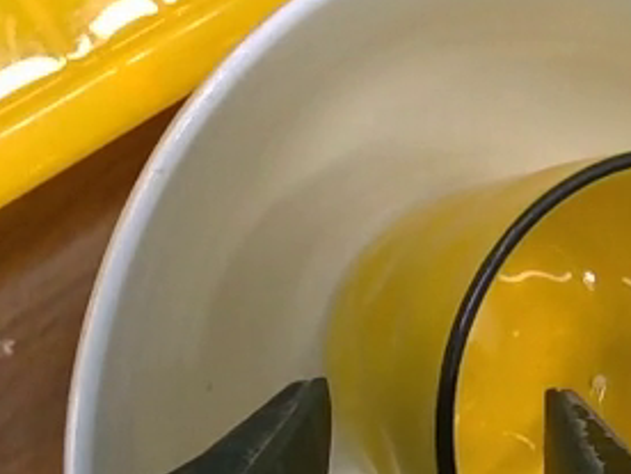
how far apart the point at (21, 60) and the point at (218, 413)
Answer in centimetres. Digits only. 8.9
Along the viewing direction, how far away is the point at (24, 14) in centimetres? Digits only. 21.3
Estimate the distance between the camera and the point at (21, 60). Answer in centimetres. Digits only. 21.2
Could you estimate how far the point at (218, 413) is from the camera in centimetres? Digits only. 19.7
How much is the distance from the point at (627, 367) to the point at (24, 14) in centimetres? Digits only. 16.2
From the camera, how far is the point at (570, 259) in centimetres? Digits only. 21.4
